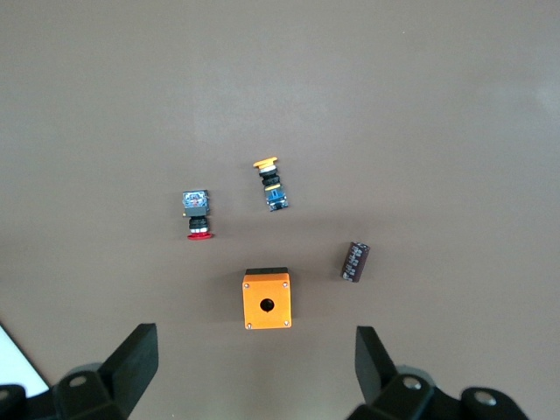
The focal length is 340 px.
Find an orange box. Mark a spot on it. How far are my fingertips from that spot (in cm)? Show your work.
Where the fingertips would meet: pixel (259, 334), depth ≈ 16.4 cm
Orange box: pixel (267, 304), depth ≈ 52.5 cm
Ahead = object depth − fingertip depth = 52.5 − 16.4 = 36.1 cm
Right of the fingertips ≈ -1.2 cm
Down from the fingertips ≈ 8.4 cm
Total distance = √(ahead² + right² + down²) = √(36.1² + (-1.2)² + 8.4²) = 37.1 cm
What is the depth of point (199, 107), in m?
0.525
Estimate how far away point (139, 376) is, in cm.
13.2
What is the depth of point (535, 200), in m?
0.560
